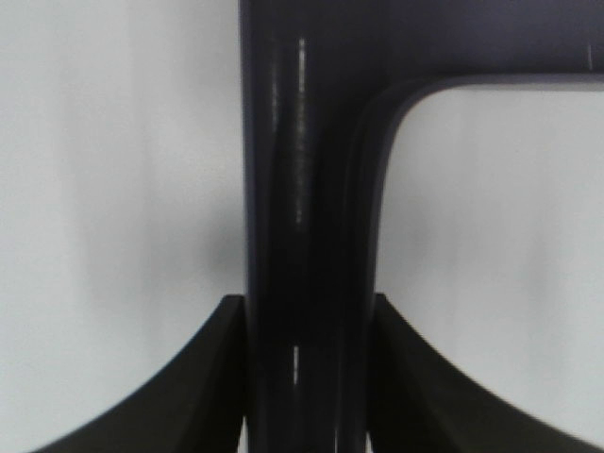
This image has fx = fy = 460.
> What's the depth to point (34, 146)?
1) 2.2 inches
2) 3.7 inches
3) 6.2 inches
3)
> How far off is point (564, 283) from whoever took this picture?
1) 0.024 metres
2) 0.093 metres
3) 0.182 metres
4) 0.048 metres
3)
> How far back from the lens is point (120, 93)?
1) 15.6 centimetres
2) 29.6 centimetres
1)
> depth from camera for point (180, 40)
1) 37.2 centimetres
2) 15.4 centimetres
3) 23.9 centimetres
2)
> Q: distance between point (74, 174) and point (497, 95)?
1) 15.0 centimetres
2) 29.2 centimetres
1)
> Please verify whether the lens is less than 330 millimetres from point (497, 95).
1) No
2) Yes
2)
